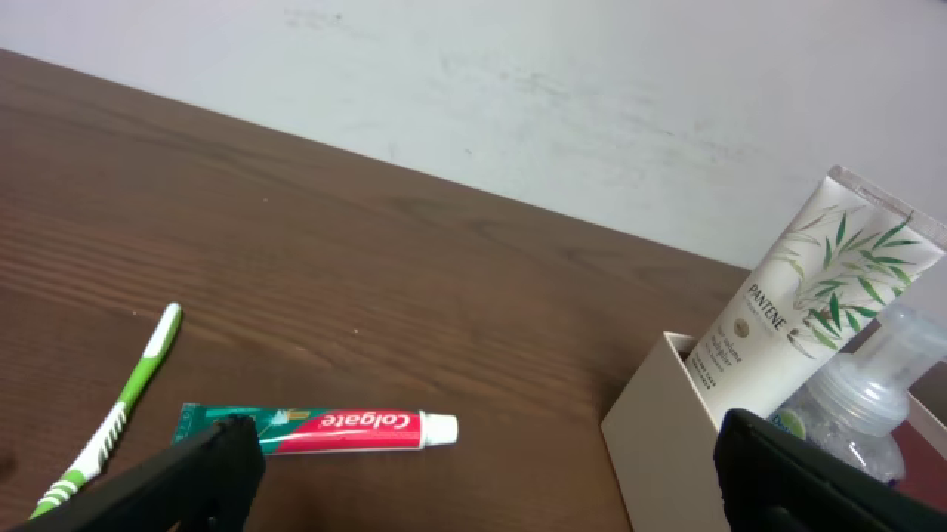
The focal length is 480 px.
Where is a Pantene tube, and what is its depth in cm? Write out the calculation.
Location: (855, 249)
Endpoints: (757, 268), (848, 339)
Size in pixels = sqrt((848 - 757)^2 + (339 - 268)^2) = 115 px
Actual size: about 5.2 cm
Distance from the camera = focal length * actual size / size in pixels = 480 * 5.2 / 115 = 21.7 cm
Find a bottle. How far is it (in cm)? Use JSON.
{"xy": [844, 413], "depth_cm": 23.7}
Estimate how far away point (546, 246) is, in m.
0.55
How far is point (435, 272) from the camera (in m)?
0.44
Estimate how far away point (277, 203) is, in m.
0.45
